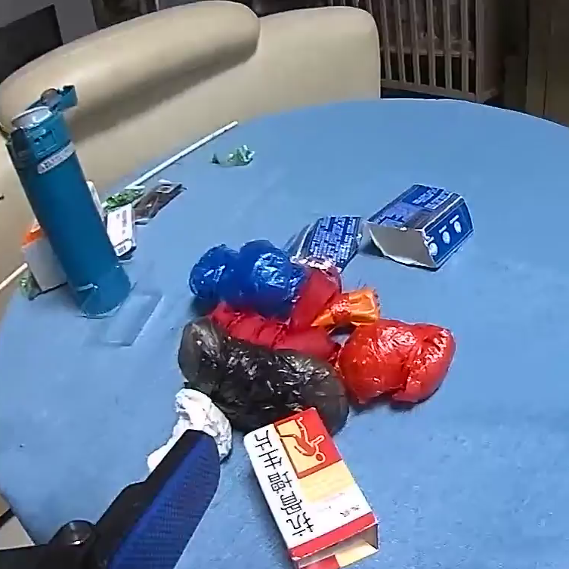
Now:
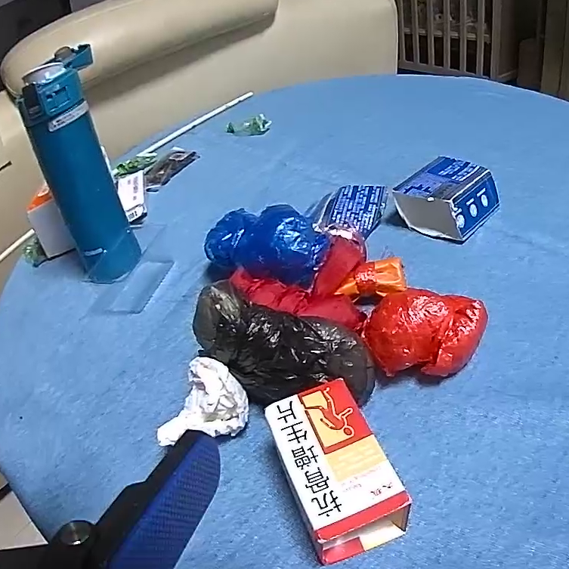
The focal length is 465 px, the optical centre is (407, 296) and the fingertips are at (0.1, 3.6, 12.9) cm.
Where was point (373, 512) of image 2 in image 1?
[342, 532]
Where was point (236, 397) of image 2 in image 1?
[219, 426]
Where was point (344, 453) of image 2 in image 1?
[315, 478]
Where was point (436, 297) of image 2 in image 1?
[404, 327]
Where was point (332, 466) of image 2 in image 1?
[304, 490]
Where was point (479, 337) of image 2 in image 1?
[447, 364]
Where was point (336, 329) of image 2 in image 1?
[310, 361]
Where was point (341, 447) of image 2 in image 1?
[313, 472]
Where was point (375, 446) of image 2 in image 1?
[344, 471]
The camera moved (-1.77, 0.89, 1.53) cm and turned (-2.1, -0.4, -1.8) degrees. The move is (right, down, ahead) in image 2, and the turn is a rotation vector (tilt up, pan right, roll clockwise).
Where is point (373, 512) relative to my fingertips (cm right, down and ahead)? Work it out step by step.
Same point in image 1: (342, 532)
Lens distortion: too large to triangulate
Depth ≈ 19.2 cm
Right of the camera ≈ -1.5 cm
Down from the camera ≈ 9.7 cm
Offset = (right, down, depth) − fingertips = (-1.5, 9.7, 19.2) − (0.1, 3.6, 12.9) = (-1.6, 6.1, 6.3) cm
Between the fingers? no
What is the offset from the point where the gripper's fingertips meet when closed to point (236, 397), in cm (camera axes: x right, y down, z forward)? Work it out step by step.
Same point in image 1: (219, 426)
Lens distortion: too large to triangulate
Depth ≈ 25.4 cm
Right of the camera ≈ -10.0 cm
Down from the camera ≈ 5.9 cm
Offset = (right, down, depth) − fingertips = (-10.0, 5.9, 25.4) − (0.1, 3.6, 12.9) = (-10.1, 2.3, 12.5) cm
Between the fingers? no
